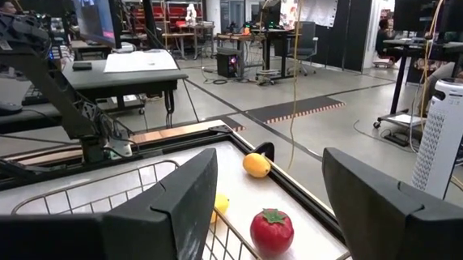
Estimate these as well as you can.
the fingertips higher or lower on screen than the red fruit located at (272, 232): higher
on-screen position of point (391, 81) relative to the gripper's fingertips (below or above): above
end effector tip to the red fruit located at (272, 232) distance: 33 cm
